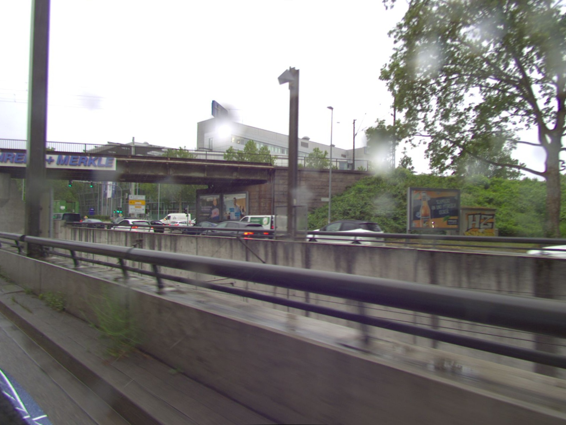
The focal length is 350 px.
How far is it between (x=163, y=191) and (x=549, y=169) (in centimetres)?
6326

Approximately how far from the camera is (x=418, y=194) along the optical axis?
23.4m

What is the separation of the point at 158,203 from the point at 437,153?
5182 cm

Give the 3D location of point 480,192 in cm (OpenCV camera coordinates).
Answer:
(1865, -185, 3297)

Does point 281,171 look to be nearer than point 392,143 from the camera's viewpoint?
No

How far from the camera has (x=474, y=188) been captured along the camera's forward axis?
33718 mm

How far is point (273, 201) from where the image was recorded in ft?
107

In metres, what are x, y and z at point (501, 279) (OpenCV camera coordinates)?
(5.11, 1.53, 8.15)

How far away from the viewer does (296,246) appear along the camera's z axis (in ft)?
40.7

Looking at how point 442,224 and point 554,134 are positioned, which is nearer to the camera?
point 554,134

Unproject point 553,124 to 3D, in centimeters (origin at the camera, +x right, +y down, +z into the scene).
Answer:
(1820, -575, 2330)

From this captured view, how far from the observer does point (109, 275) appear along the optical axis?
76.2ft

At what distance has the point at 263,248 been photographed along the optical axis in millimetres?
13575

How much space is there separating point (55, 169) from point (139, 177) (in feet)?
23.9

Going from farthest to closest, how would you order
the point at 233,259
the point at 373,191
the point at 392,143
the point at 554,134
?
the point at 373,191, the point at 392,143, the point at 554,134, the point at 233,259

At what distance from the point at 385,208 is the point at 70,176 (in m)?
27.2

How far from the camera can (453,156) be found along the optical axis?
72.9ft

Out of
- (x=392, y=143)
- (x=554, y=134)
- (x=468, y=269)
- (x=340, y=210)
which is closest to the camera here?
(x=468, y=269)

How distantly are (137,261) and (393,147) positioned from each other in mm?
18050

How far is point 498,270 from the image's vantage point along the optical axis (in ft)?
26.8

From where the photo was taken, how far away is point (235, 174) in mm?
32673

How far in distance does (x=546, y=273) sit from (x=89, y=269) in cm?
2658

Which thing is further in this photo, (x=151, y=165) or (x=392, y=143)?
(x=151, y=165)
